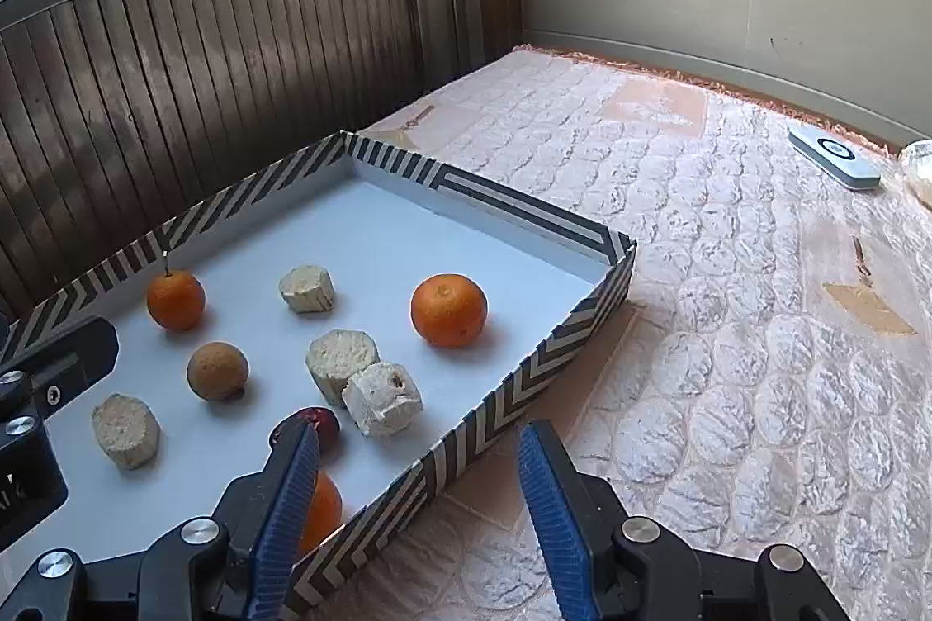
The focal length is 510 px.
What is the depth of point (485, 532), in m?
0.167
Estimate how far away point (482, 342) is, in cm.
23.3
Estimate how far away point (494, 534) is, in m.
0.165
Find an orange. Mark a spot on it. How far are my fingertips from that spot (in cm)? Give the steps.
Where the fingertips would meet: pixel (413, 444), depth ~ 12.9 cm
Orange: pixel (449, 308), depth ~ 21.6 cm
Ahead = object depth - fingertip depth = 21.6 - 12.9 = 8.7 cm
Right of the fingertips ~ 1.6 cm
Down from the fingertips ~ -3.5 cm
Total distance = sqrt(ahead**2 + right**2 + down**2) = sqrt(8.7**2 + 1.6**2 + (-3.5)**2) = 9.5 cm
